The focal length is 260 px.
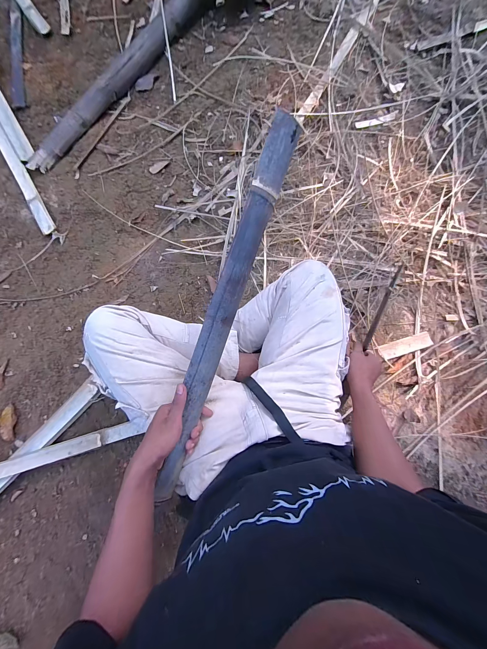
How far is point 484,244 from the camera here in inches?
30.14

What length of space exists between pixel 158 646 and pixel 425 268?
892 millimetres

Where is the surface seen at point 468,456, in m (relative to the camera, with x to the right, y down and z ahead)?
(0.610, 0.357, 0.700)

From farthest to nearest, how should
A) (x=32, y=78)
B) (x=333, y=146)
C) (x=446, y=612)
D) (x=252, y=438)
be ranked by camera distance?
(x=32, y=78)
(x=333, y=146)
(x=252, y=438)
(x=446, y=612)

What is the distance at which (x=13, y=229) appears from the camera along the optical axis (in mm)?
849

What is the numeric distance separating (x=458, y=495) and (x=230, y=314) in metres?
0.81

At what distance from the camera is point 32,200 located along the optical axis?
856 mm

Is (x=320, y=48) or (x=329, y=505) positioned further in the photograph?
(x=320, y=48)

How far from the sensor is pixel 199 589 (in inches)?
8.45

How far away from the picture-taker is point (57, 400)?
0.74 metres

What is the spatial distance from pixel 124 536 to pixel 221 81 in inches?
48.66

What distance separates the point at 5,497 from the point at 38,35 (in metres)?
1.58

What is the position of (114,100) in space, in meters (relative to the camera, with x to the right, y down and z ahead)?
(-0.445, -0.774, 0.895)

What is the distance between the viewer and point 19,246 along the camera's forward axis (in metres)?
0.84

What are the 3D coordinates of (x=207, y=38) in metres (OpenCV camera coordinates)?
(-0.129, -1.021, 0.924)

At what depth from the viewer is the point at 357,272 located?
2.476ft

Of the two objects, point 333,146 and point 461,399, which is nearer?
point 461,399

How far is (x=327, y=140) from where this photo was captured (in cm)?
81.8

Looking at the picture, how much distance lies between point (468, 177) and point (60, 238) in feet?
4.16

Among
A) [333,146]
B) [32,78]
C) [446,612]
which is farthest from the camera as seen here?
[32,78]

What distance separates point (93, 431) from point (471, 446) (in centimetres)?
103.3

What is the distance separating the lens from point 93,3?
988mm

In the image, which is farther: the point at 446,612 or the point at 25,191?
the point at 25,191
